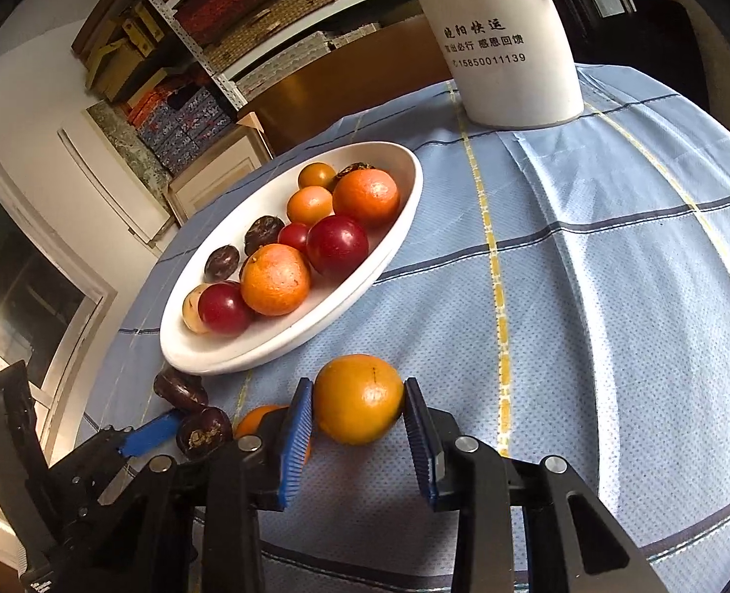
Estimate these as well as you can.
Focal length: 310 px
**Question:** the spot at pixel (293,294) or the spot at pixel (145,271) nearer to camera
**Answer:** spot at pixel (293,294)

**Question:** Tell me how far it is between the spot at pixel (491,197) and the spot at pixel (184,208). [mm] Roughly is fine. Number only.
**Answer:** 1477

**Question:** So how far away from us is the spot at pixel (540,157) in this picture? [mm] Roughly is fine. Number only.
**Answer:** 194

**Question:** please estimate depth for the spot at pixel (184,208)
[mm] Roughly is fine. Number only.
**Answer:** 1251

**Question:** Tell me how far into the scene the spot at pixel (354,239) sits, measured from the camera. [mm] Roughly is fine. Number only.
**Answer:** 172

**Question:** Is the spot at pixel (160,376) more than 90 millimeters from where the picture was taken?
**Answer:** Yes

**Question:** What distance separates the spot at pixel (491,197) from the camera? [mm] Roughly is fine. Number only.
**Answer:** 191

